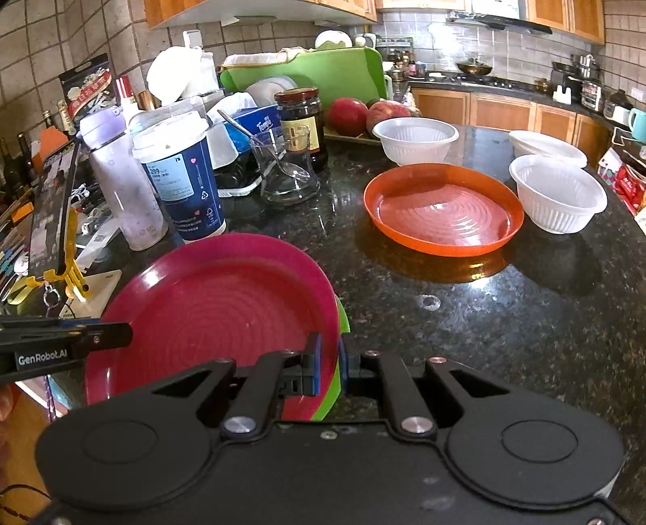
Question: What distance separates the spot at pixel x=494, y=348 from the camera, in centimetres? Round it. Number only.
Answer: 20

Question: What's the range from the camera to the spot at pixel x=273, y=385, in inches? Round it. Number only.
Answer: 3

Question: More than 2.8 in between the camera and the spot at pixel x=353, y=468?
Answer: No.

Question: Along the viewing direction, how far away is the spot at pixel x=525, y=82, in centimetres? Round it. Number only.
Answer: 214

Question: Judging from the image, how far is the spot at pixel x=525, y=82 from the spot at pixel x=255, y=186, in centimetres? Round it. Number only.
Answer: 320

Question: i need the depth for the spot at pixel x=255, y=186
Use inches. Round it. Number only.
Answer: 16

